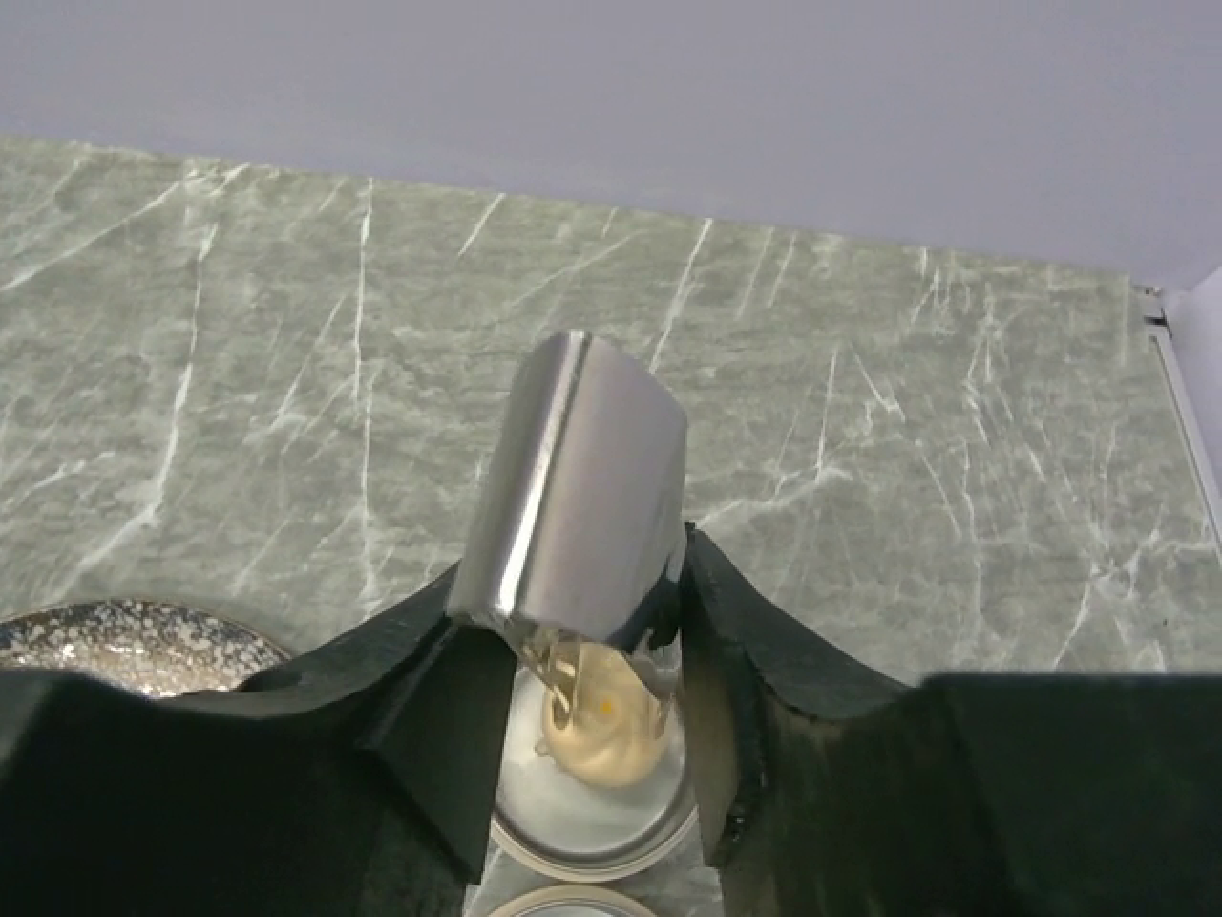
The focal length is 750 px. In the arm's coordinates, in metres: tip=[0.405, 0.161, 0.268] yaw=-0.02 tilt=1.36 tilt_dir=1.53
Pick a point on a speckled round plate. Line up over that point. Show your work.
Speckled round plate: at (149, 648)
Going straight down, the gripper lands at: (598, 547)
Gap right in the image ≈ -0.209 m
Gap up in the image ≈ 0.030 m (measured in the arm's xy plane; from this camera angle, the point appears below the landing spot)
Image right, in the arm's axes = (cos(yaw), sin(yaw)) = (cos(-0.02), sin(-0.02)) = (1.000, -0.020)
Image up, in the arm's axes = (-sin(yaw), cos(yaw)) = (0.020, 1.000)
Move = gap right * image right + gap up * image up = -0.209 * (1.000, -0.020) + 0.030 * (0.020, 1.000) = (-0.208, 0.034) m
New position = tip + move = (0.405, 0.161) + (-0.208, 0.034) = (0.197, 0.195) m
Distance to move = sqrt((-0.208)^2 + 0.034^2) = 0.211 m
Lined up already (within 0.02 m)? 0.211 >= 0.02, so no
